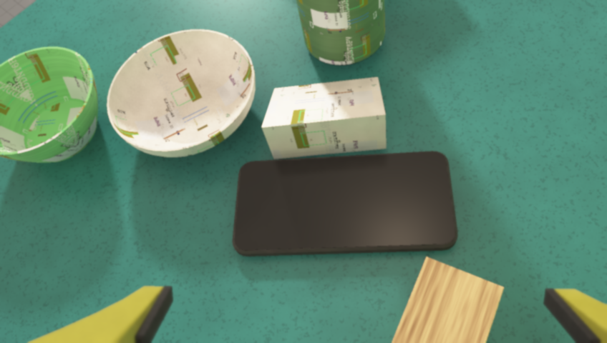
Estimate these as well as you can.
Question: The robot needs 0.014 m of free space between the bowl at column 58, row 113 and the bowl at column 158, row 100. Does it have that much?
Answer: nope

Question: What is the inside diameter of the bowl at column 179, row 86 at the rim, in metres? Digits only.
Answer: 0.110

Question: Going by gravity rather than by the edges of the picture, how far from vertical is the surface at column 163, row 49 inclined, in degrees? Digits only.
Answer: 20

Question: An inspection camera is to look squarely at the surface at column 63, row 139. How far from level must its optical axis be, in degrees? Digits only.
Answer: 16

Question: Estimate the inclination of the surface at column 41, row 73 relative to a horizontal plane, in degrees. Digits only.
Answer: 67

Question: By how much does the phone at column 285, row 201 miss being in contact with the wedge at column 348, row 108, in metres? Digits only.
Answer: 0.004

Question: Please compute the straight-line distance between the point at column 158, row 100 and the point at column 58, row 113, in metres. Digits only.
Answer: 0.089

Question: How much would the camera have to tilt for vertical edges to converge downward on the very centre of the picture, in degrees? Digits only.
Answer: 30

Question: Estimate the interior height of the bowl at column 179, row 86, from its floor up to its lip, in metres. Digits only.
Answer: 0.030

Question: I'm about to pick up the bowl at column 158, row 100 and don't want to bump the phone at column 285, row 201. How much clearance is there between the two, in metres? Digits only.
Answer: 0.023

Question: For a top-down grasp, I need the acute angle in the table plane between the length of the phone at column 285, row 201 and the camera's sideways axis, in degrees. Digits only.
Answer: 1

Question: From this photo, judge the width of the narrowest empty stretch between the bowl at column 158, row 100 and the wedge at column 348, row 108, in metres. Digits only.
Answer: 0.012

